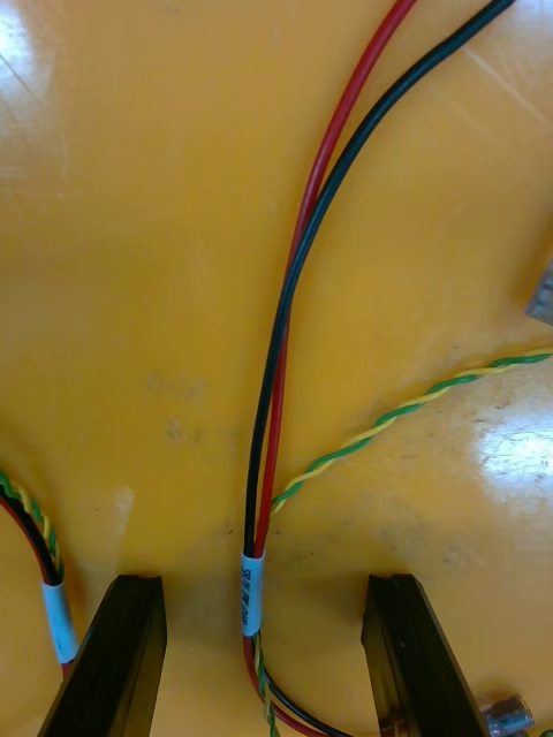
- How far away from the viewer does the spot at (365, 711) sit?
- 12.0 cm
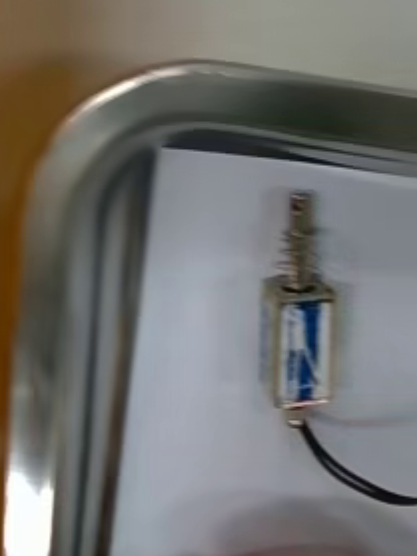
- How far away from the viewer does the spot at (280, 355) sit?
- 19.0 cm
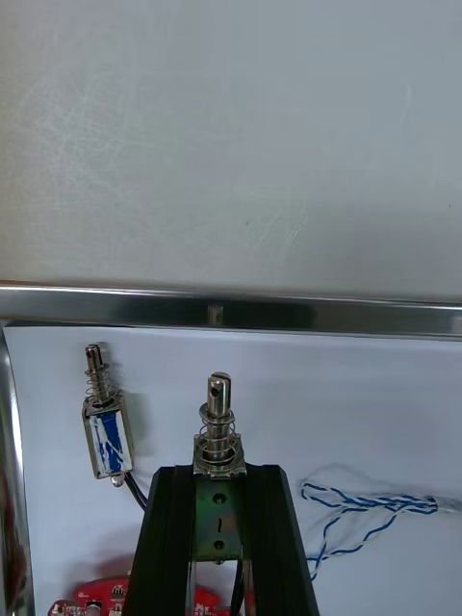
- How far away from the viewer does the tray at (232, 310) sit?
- 14.7 cm
